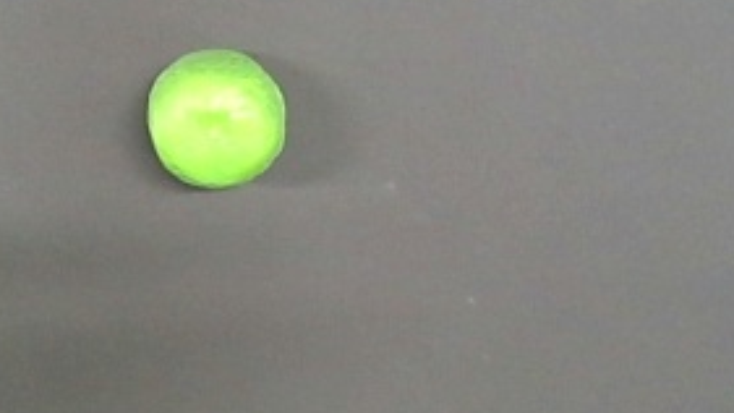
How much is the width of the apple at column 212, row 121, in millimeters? around 73 millimeters
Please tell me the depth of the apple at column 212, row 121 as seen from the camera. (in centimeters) around 52.4 centimeters
